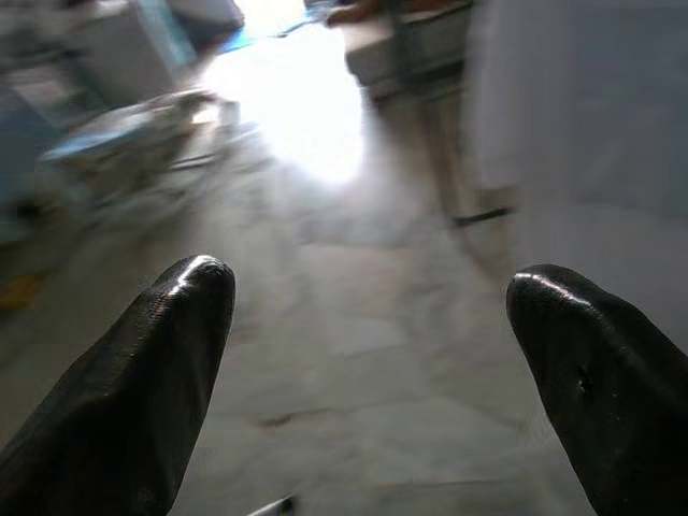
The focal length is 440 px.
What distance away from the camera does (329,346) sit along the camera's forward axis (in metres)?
0.969

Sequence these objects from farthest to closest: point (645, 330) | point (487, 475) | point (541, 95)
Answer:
1. point (487, 475)
2. point (541, 95)
3. point (645, 330)

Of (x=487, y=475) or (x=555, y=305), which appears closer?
(x=555, y=305)

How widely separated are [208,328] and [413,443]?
0.813 metres

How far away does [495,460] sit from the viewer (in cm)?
77.8

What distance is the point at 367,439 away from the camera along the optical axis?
0.829m

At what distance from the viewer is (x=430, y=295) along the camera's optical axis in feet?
3.186

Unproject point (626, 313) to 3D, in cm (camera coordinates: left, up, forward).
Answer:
(-4.5, -0.9, 7.0)

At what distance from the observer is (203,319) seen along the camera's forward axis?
8.1 centimetres

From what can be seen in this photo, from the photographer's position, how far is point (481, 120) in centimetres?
62.8

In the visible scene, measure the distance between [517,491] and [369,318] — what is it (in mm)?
433

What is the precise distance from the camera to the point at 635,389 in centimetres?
6.1

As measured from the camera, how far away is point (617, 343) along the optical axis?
66mm

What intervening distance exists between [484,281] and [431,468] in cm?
39.6

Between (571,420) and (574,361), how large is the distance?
0.011 meters

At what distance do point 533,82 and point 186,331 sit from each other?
1.915ft

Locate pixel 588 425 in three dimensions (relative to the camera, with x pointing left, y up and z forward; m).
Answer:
(-0.041, -0.028, 0.072)

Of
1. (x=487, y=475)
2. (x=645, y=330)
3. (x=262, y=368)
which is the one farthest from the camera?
(x=262, y=368)

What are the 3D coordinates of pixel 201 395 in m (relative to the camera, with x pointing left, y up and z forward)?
(0.028, -0.026, 0.082)

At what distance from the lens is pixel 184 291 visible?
7.8 cm

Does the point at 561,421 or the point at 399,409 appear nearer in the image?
the point at 561,421

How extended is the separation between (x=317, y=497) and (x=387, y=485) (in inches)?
5.17
